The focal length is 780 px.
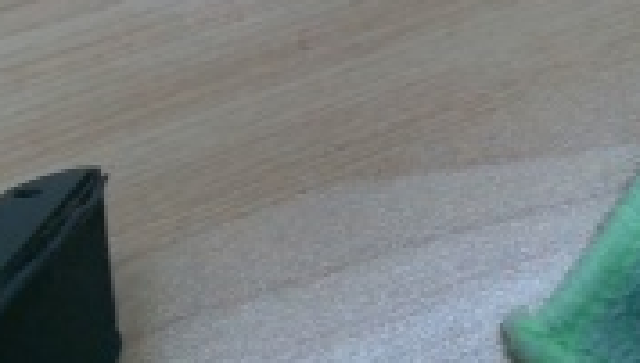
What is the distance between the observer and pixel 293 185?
11.4 centimetres

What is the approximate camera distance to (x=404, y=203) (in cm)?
11.3

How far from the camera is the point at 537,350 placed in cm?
10.0

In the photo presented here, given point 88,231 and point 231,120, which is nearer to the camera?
point 88,231

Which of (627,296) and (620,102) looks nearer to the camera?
(627,296)

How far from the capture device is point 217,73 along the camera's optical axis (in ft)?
0.41

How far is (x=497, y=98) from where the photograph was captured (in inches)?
4.81

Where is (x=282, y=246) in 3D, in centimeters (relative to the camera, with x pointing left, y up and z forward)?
(0.5, -0.9, 11.0)

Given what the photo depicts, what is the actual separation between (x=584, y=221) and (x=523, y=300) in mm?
16

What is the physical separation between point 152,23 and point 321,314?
0.06 meters

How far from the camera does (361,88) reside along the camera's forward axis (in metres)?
0.12

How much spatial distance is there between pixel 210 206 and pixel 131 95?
0.02 m

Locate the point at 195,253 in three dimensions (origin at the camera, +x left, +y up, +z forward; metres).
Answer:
(0.017, -0.010, 0.109)

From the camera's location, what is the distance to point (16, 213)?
0.08 metres

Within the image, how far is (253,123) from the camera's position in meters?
0.12

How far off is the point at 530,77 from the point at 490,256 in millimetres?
33

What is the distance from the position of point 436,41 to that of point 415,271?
0.04 m

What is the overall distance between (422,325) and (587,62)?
5.3 centimetres

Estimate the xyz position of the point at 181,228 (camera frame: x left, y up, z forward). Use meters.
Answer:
(0.020, -0.007, 0.111)

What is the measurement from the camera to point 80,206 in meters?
0.09

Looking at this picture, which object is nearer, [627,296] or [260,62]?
[627,296]
